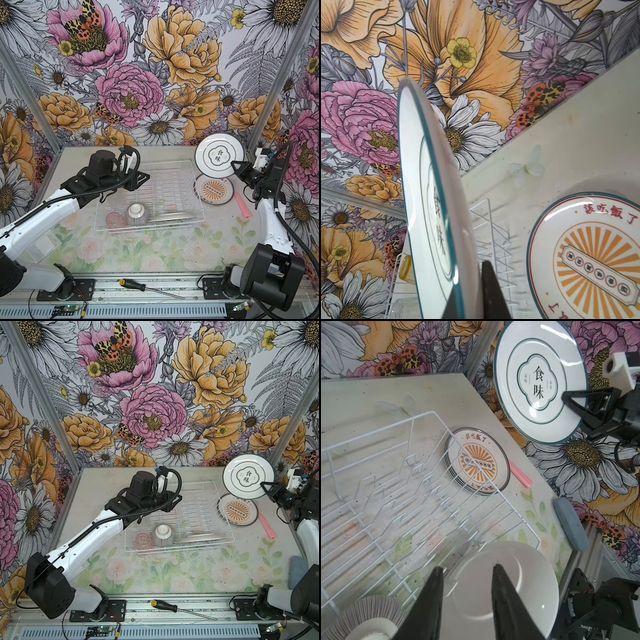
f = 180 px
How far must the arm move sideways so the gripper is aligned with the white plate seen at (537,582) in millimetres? right 94mm
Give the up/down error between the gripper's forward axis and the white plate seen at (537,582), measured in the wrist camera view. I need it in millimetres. down 141mm
